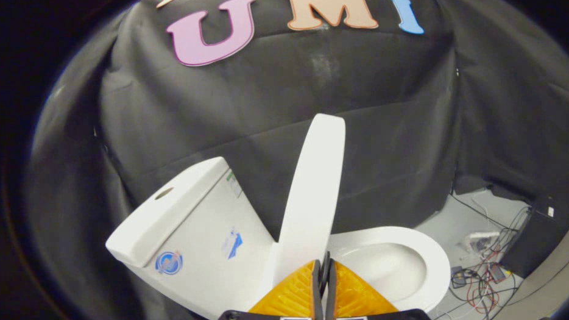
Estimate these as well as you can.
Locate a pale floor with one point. 468,215
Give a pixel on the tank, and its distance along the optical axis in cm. 188,233, 28.3 centimetres
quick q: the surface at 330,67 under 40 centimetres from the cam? Nope
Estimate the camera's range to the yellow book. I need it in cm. I can't spot any yellow book.
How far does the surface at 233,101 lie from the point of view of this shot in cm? 60.7 centimetres
